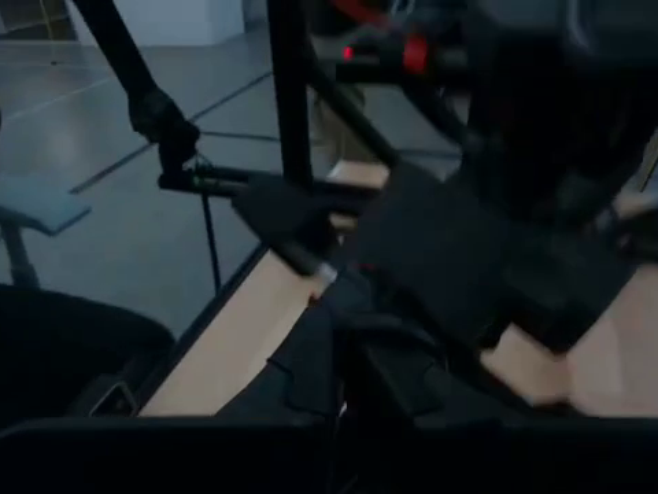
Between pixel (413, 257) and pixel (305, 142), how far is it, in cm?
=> around 53.8 centimetres
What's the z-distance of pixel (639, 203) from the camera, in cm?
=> around 66.6 centimetres
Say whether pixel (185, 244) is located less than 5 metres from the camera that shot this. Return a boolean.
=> true
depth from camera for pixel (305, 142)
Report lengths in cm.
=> around 63.9 centimetres
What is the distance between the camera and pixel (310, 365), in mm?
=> around 73 millimetres
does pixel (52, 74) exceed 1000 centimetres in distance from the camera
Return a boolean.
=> false
